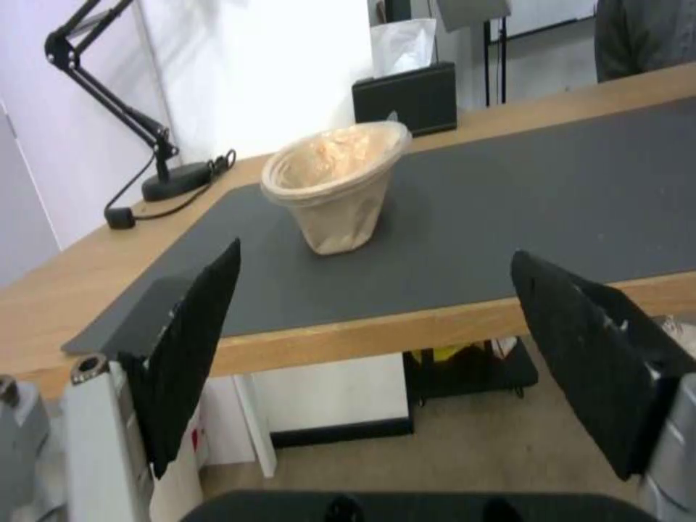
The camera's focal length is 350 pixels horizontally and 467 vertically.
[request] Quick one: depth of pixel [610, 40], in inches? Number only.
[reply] 42.2
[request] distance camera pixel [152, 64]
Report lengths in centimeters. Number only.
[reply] 83.8
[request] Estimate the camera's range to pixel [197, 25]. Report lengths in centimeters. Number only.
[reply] 82.3
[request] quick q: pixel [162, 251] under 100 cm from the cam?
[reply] yes
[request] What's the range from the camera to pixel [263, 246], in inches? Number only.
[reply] 16.2
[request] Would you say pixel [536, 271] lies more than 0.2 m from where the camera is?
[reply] no
